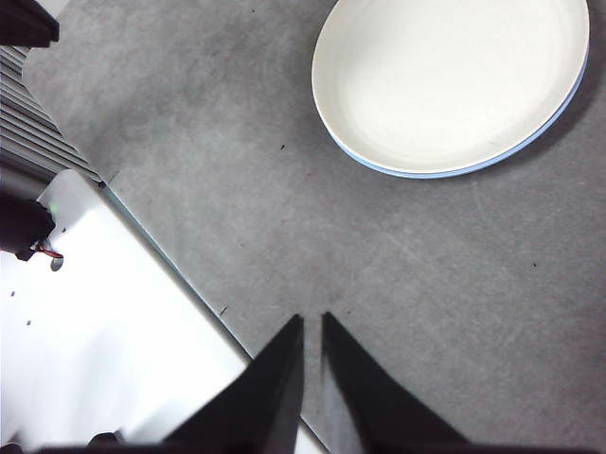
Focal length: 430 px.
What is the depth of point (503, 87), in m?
0.319
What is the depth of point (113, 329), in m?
0.403
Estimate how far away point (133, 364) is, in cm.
38.1
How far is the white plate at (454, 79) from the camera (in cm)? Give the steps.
Real size ≈ 19.2 cm
Edges: (312, 89), (576, 89)
Size in pixels = 576 − 312 = 264 px
Distance from the camera = focal length × real size / size in pixels = 430 × 19.2 / 264 = 31.3 cm
